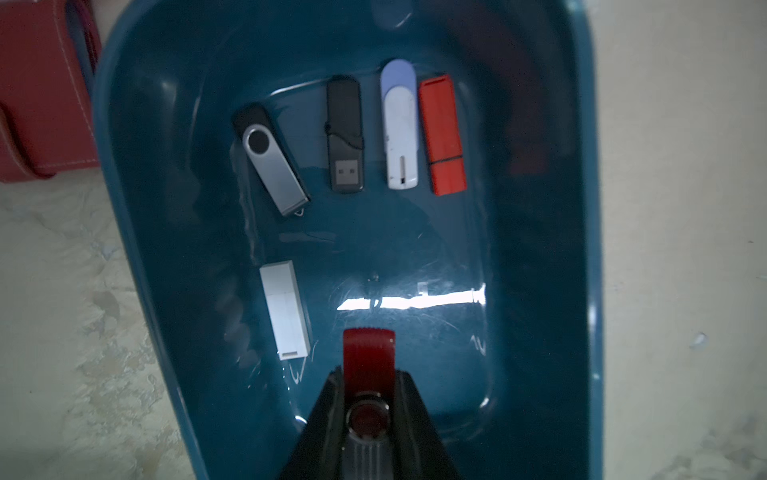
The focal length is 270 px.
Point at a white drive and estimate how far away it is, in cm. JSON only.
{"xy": [286, 309], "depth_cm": 15.9}
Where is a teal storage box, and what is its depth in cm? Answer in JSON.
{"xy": [543, 249], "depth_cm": 11.1}
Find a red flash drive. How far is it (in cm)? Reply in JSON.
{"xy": [368, 353], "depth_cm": 8.0}
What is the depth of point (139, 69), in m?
0.092
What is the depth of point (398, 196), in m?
0.152
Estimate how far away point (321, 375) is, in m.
0.173
